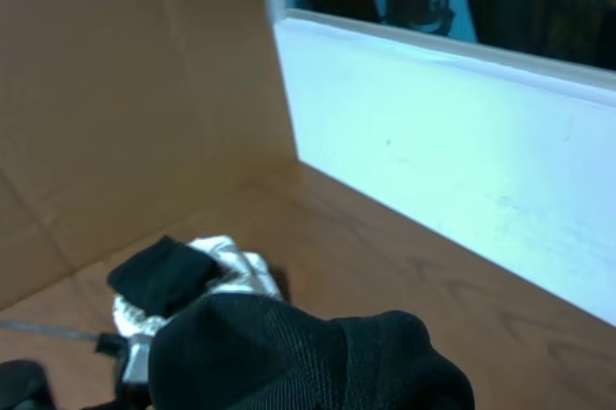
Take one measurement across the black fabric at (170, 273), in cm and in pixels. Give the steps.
Real span ~ 12.9 cm
Endpoints: (128, 302), (202, 252)
Span in the image = sqrt((202 - 128)**2 + (302 - 252)**2) = 89 px
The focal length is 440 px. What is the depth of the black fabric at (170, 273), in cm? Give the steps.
Distance = focal length * real span / span in the image = 440 * 12.9 / 89 = 63.8 cm
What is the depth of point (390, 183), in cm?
97.8
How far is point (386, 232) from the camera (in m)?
0.956
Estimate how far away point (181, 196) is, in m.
1.034
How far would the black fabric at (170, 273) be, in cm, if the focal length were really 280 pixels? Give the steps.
Distance = focal length * real span / span in the image = 280 * 12.9 / 89 = 40.6 cm
